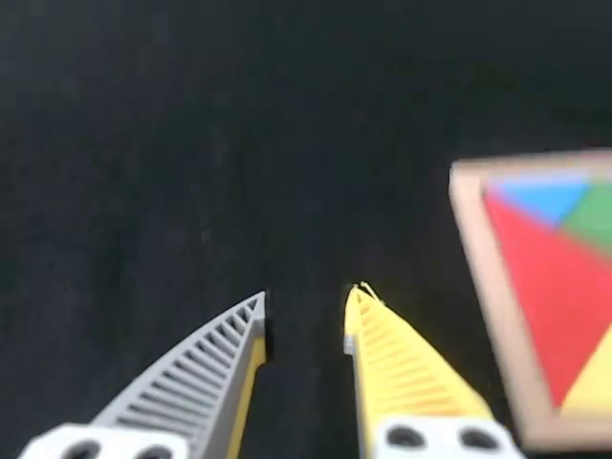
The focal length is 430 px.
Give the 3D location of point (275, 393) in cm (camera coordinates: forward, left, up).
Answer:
(16.4, 0.7, -6.3)

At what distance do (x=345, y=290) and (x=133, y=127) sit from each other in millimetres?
144

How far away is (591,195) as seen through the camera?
19.5cm

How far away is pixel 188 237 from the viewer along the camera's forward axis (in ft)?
0.653

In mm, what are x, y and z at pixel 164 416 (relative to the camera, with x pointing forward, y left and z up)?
(79, 23, -34)

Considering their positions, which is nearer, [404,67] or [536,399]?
[536,399]

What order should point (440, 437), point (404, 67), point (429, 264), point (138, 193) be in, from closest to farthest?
point (440, 437) → point (429, 264) → point (138, 193) → point (404, 67)

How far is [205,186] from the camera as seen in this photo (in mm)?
212

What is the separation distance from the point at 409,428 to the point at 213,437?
34 millimetres

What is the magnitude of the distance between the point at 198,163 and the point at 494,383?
162 mm

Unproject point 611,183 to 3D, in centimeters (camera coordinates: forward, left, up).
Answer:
(19.8, -14.3, 1.9)

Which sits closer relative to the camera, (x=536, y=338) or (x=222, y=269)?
(x=536, y=338)

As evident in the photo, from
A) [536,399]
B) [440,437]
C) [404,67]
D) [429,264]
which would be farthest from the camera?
[404,67]

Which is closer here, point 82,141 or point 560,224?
point 560,224

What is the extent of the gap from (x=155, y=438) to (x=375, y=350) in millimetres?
51

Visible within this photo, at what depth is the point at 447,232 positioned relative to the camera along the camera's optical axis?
19.2 centimetres

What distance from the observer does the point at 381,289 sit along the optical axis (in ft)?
0.594

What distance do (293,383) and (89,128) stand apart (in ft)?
0.564

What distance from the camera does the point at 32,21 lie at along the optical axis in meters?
0.285

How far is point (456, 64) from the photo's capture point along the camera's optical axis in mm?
244

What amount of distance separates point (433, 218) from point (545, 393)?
8.0cm

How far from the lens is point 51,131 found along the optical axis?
23.6cm

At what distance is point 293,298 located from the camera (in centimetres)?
18.1
